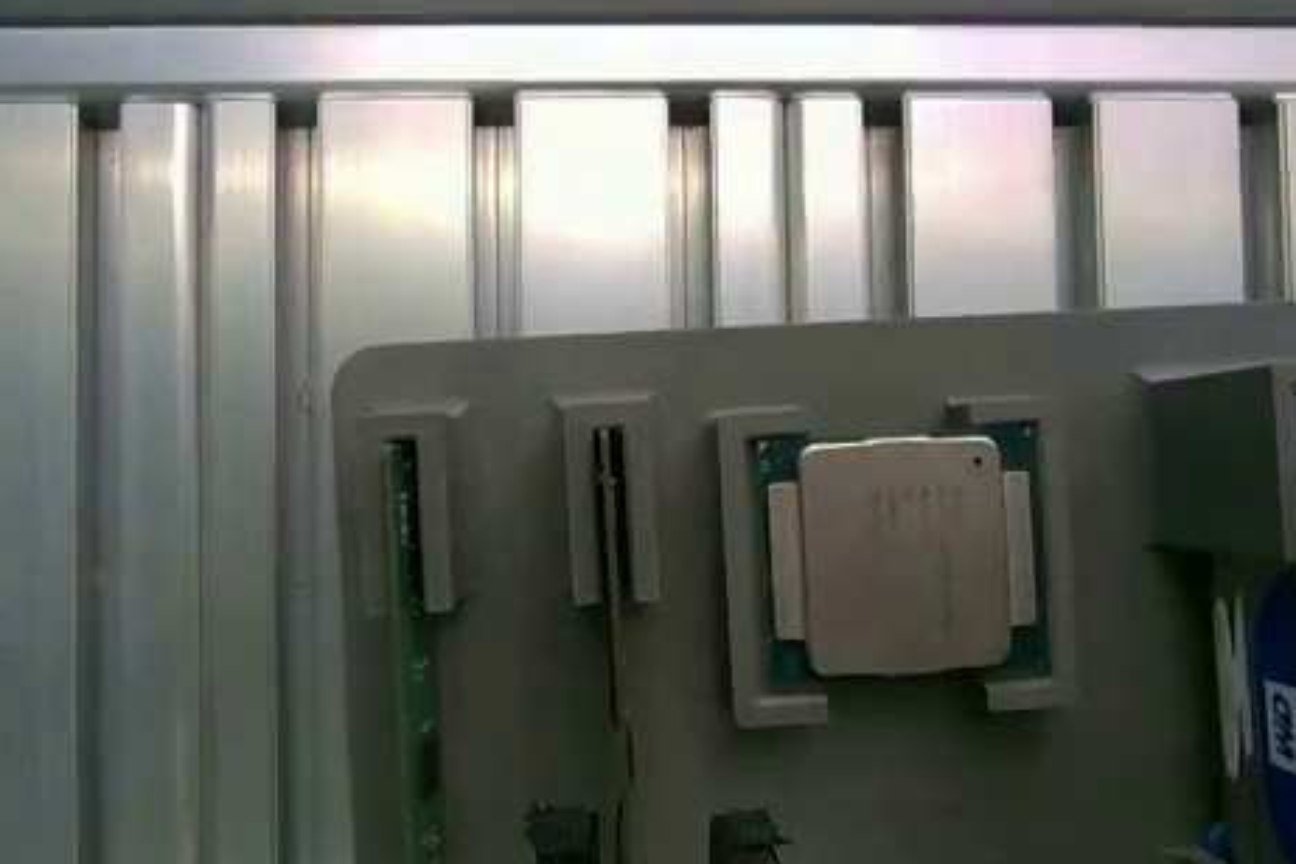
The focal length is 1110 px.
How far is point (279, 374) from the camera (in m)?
0.22
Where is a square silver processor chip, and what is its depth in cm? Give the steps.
Position in the image: (904, 523)
Edges: (900, 438), (909, 673)
Size in pixels = √((909 - 900)² + (673 - 438)²) = 235 px
Actual size ≈ 4.3 cm
Distance = focal length × actual size / size in pixels = 1110 × 4.3 / 235 = 20.3 cm
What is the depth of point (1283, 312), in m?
0.22
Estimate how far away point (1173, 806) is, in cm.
21.6
